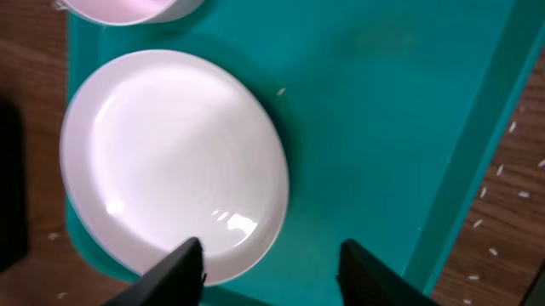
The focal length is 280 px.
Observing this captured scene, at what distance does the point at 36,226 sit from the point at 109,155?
0.133 metres

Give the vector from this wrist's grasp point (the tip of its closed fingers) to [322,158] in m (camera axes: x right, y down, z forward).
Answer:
(0.039, -0.030, 0.108)

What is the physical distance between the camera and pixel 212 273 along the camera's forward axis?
0.229 metres

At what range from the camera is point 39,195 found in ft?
0.887

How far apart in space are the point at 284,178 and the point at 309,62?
0.082 metres

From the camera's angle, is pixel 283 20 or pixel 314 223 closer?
pixel 283 20

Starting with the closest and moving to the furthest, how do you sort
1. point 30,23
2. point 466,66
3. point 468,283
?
point 466,66, point 468,283, point 30,23

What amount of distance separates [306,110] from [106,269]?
0.750ft

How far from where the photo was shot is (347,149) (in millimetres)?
198

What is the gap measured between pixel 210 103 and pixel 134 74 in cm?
6.0

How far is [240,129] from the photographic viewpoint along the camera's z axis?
0.207m

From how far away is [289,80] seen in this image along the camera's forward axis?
0.640ft

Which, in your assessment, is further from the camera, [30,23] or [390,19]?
[30,23]

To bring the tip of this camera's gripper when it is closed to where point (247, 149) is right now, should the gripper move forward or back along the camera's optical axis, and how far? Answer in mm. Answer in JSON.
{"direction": "forward", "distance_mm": 116}

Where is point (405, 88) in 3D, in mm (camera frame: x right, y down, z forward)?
(90, -42, 182)

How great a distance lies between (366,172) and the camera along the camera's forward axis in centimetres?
19.9

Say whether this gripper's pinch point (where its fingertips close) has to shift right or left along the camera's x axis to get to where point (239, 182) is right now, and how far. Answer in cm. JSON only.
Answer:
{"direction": "left", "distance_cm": 2.4}

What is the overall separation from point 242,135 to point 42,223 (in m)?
0.238

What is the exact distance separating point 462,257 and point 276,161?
6.08 inches

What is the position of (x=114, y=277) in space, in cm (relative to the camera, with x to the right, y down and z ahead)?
(-14.2, 11.5, 25.0)

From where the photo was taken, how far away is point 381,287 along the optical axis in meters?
0.061

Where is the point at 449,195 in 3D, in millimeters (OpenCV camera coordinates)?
(121, 29, 185)

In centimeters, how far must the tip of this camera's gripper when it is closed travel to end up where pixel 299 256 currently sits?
14.2

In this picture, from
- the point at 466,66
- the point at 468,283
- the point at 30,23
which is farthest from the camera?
the point at 30,23

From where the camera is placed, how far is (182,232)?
24.0 cm

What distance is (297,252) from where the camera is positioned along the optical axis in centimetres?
22.5

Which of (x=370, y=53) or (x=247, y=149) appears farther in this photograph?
(x=247, y=149)
